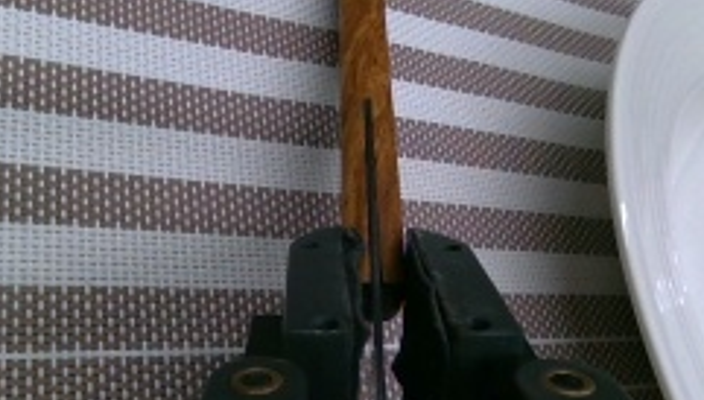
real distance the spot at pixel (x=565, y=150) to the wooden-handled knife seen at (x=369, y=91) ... 8.4 cm
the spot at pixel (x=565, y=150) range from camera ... 18.7 cm
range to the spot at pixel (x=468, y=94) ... 17.7 cm
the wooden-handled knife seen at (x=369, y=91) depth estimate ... 12.7 cm
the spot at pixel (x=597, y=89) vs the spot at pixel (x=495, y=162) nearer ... the spot at pixel (x=495, y=162)
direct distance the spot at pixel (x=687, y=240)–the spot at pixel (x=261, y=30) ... 13.1 cm
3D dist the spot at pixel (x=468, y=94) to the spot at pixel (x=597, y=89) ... 5.5 cm
